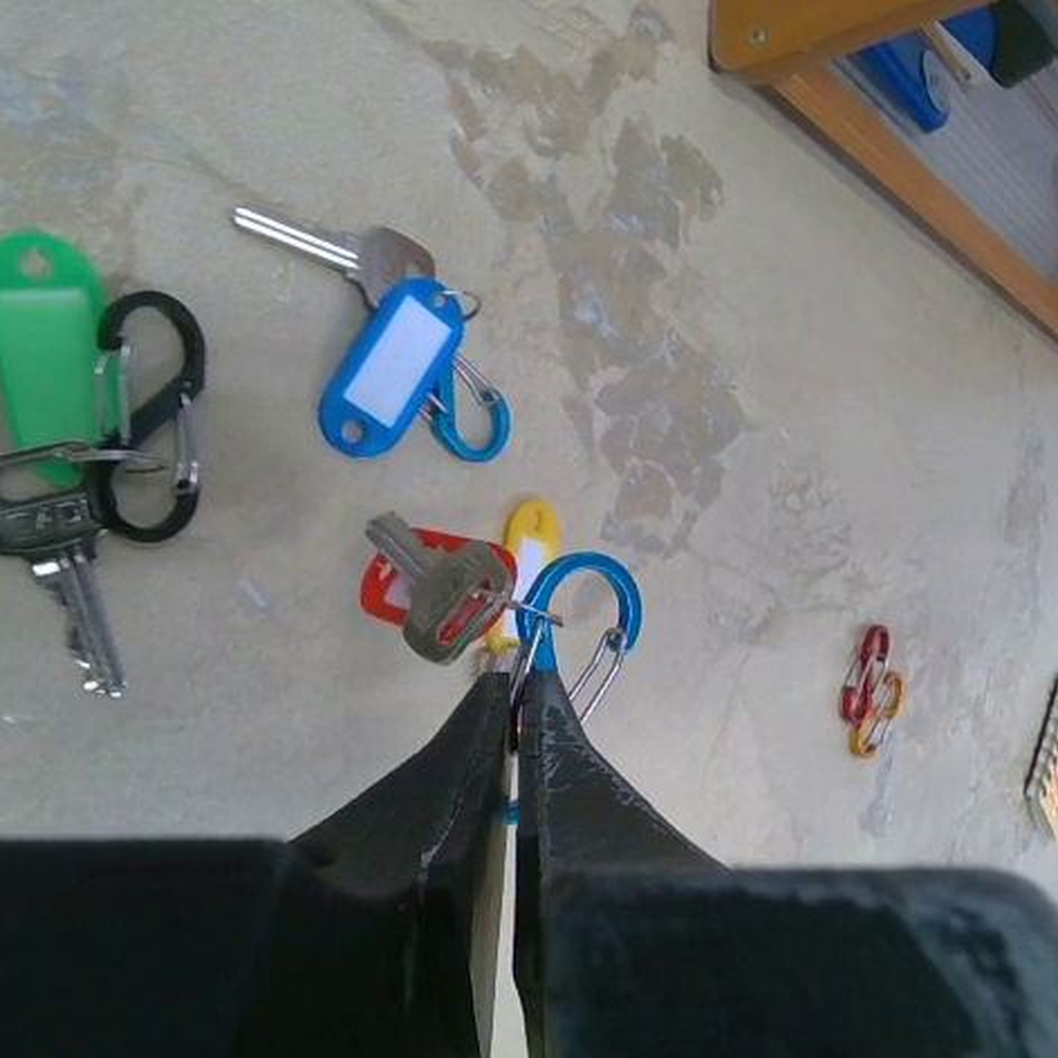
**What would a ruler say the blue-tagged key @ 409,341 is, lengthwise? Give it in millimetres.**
Roughly 48mm.

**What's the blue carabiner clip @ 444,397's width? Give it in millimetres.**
Roughly 26mm.

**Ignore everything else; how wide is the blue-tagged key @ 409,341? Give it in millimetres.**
Roughly 22mm.

